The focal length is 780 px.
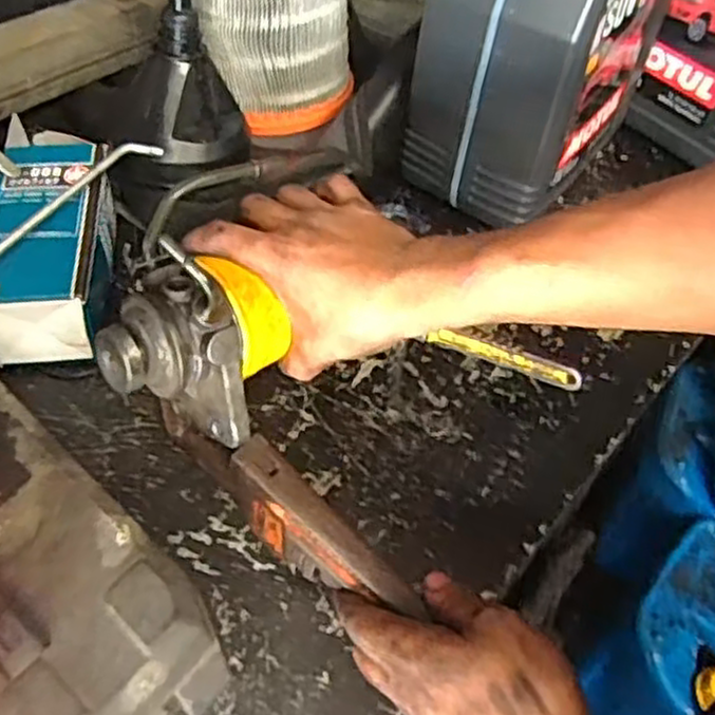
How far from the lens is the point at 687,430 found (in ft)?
4.140

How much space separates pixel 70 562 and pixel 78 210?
0.920 ft

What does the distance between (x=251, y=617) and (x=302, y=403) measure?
15.4 centimetres

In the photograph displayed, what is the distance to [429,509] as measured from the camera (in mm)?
557

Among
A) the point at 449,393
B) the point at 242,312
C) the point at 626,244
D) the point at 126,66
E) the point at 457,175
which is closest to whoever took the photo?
the point at 626,244

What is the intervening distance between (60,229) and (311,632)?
0.331 m

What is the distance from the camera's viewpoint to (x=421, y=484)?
1.857ft

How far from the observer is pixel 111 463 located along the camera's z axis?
55.5cm

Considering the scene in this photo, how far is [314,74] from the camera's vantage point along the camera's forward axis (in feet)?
2.303

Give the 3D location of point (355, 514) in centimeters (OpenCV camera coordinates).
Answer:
(-0.4, 10.1, 55.0)

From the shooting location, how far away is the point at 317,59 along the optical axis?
2.274 feet

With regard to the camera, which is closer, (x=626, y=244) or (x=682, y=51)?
(x=626, y=244)

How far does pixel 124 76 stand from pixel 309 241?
1.470 ft

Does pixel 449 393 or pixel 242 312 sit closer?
pixel 242 312

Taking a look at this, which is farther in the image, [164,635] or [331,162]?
[331,162]

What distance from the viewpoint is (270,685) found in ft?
1.592

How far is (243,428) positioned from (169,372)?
0.200 ft

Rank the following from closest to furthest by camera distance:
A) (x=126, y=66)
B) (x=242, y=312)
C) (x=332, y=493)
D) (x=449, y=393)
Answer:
1. (x=242, y=312)
2. (x=332, y=493)
3. (x=449, y=393)
4. (x=126, y=66)

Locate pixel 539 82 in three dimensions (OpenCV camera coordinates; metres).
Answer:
(0.137, -0.210, 0.584)

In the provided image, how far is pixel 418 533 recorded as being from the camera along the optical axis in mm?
547

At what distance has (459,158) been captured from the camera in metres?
0.666

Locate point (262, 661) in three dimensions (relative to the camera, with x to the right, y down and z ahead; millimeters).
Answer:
(-58, 174, 491)

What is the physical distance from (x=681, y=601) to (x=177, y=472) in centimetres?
82.7
